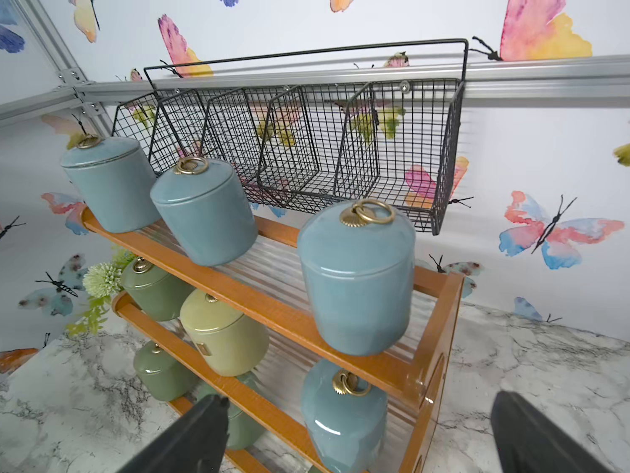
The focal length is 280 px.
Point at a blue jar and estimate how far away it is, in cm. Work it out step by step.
Location: (358, 239)
Endpoints: (356, 202), (356, 355)
Size in pixels = 355 − 202 = 153 px
Real size ≈ 9.3 cm
Depth = focal length × real size / size in pixels = 280 × 9.3 / 153 = 17.0 cm
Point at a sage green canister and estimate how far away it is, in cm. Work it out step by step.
Location: (167, 379)
Endpoints: (135, 354), (184, 394)
Size in pixels = √((184 − 135)² + (394 − 354)²) = 63 px
Real size ≈ 9.6 cm
Depth = focal length × real size / size in pixels = 280 × 9.6 / 63 = 42.7 cm
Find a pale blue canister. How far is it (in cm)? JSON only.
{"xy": [198, 195], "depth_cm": 24.3}
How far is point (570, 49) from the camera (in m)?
0.307
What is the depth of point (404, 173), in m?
0.434
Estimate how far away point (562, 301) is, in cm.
49.0
